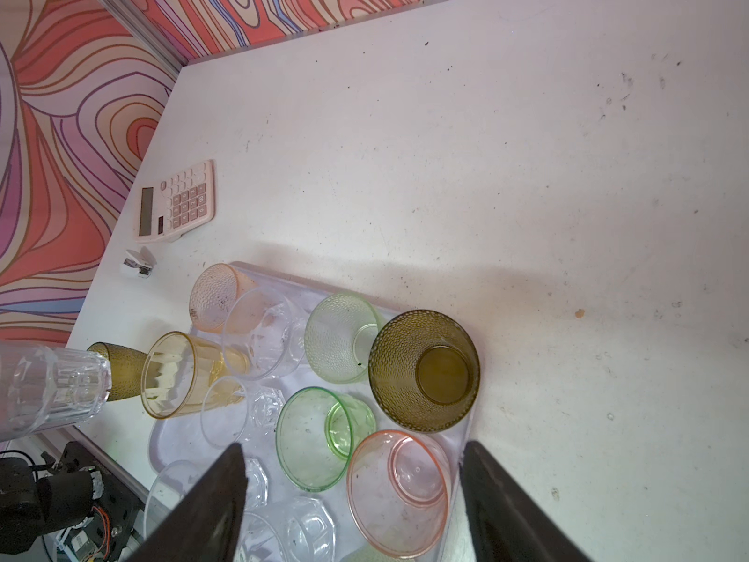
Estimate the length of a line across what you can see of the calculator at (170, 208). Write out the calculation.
Real size ≈ 15.0 cm
Edge pixels: (136, 224), (214, 189)
Size in the image = √((214 - 136)² + (224 - 189)²) = 85 px
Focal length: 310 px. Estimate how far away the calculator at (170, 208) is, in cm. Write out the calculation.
Distance from the camera = focal length · real size / size in the image = 310 · 15.0 / 85 = 54.7 cm
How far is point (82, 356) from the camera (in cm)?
32.9
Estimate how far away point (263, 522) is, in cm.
32.9
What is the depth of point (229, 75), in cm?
62.0
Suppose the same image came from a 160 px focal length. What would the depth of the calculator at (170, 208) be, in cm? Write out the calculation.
Distance from the camera = focal length · real size / size in the image = 160 · 15.0 / 85 = 28.2 cm
